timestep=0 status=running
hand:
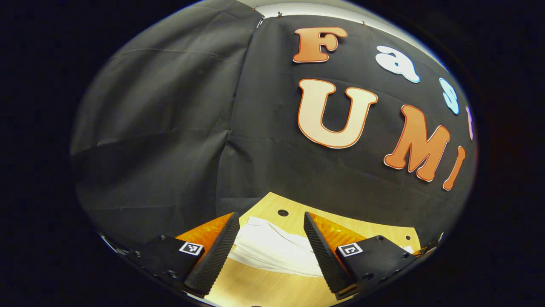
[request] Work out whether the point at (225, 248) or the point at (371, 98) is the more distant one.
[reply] It would be the point at (371, 98).
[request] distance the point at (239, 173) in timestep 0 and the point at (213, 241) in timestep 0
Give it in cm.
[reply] approx 53.9 cm
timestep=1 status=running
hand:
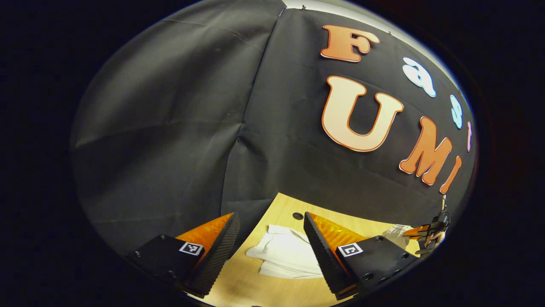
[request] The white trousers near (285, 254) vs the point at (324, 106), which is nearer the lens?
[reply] Should be the white trousers near (285, 254).
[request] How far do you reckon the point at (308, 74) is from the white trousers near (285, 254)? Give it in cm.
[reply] Straight line: 66.1 cm.
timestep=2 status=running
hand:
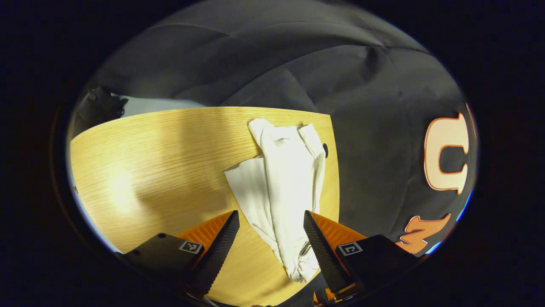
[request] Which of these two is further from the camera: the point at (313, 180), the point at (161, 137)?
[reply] The point at (313, 180) is farther.
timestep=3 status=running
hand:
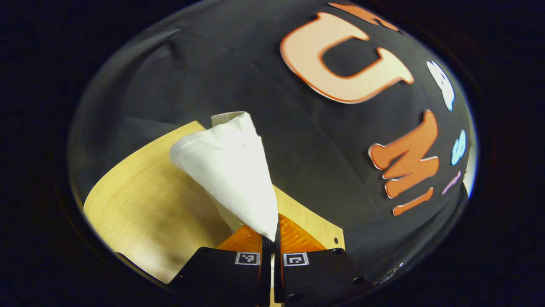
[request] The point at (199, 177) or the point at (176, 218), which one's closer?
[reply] The point at (199, 177) is nearer the lens.
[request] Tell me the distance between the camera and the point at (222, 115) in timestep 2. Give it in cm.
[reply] Maybe 17.3 cm.
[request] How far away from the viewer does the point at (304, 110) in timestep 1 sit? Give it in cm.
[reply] About 42.5 cm.
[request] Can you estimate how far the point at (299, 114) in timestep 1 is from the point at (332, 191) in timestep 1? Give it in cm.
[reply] roughly 35.7 cm
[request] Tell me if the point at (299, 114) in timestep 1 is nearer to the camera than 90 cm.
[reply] Yes
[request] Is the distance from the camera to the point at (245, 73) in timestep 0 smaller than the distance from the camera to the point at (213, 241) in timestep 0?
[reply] No
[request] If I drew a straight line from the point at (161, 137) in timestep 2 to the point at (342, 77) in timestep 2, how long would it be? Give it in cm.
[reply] Somewhere around 47.1 cm.
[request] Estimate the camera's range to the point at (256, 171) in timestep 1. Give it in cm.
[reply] It's 54.9 cm away.
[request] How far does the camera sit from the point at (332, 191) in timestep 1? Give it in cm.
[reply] Roughly 49.2 cm.
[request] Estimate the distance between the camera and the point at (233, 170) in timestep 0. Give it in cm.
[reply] Around 59.9 cm.
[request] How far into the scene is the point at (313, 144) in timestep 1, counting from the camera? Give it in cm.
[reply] That's 45.2 cm.
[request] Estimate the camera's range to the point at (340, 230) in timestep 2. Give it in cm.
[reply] The camera is 8.7 cm from the point at (340, 230) in timestep 2.
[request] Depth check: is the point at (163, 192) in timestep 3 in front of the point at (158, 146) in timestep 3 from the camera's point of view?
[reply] Yes
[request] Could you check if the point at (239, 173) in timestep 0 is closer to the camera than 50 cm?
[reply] No
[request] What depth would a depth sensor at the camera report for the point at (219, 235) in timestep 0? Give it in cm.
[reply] Approximately 8.6 cm.
